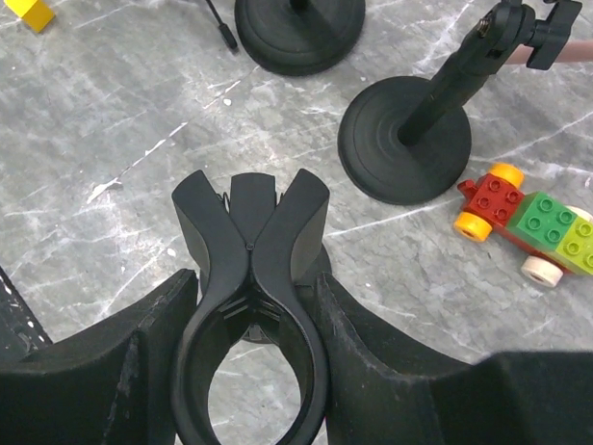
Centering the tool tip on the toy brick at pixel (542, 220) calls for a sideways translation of 0.20 m right.
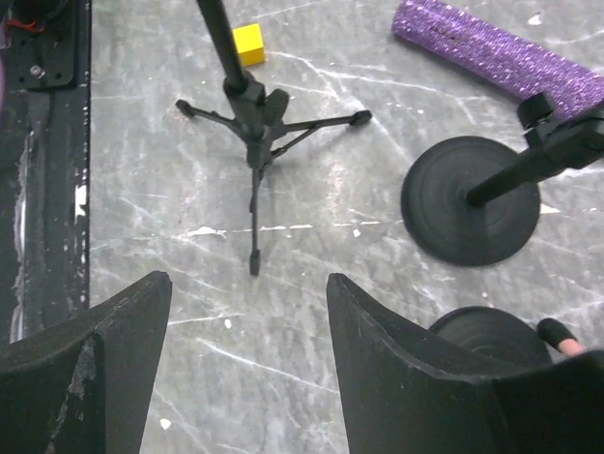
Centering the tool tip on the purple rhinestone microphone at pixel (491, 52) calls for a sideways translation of 0.20 m right.
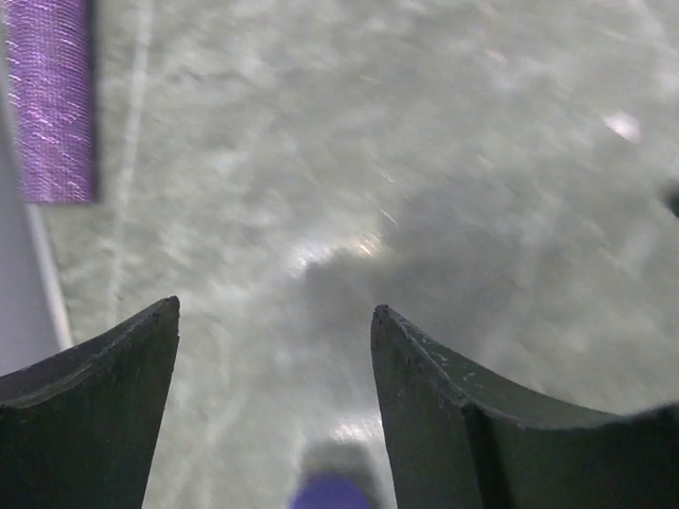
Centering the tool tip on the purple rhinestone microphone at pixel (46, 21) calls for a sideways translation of 0.13 m left.
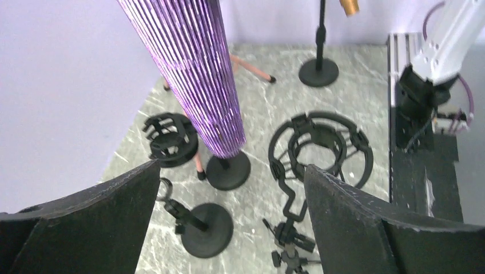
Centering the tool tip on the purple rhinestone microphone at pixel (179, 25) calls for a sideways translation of 0.02 m left.
